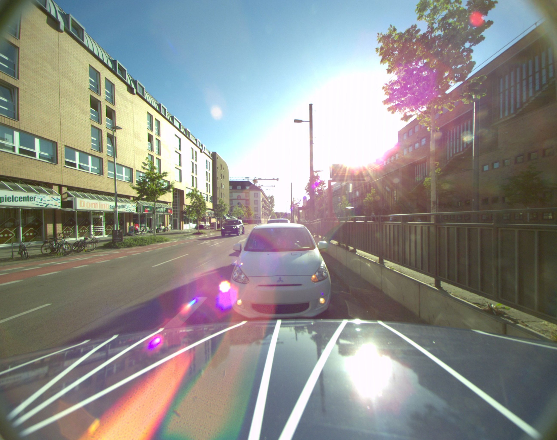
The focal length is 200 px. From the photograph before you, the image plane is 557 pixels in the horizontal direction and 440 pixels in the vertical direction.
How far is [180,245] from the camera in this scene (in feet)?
49.0

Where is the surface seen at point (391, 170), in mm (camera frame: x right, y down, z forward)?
(27187, -12588, 47512)

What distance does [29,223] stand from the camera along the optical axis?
566 inches

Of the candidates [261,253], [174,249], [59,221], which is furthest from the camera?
[59,221]

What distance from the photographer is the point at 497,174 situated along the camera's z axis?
2420 cm

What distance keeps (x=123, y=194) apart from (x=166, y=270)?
66.4 ft

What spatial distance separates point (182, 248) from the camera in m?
13.1

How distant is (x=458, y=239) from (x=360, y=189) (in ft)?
229

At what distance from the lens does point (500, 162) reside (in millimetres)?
23893

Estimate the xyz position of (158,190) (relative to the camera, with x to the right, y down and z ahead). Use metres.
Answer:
(-11.07, -2.88, 17.94)

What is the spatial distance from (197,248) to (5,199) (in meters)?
11.9

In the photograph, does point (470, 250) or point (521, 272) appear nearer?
point (521, 272)

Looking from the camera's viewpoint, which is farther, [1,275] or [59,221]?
[59,221]

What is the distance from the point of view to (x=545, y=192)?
729 inches

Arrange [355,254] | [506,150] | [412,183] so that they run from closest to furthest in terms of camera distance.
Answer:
[355,254] < [506,150] < [412,183]

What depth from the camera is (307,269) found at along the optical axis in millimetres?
3156

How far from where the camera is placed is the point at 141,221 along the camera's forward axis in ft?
87.5

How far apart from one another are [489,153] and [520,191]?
947 cm

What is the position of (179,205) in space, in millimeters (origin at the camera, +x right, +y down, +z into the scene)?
(-18079, -2999, 35460)

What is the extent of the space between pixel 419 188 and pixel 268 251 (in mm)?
47366

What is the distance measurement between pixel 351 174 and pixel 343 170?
420mm

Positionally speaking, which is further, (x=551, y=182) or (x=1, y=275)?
(x=551, y=182)

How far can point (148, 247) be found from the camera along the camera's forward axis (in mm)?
14504
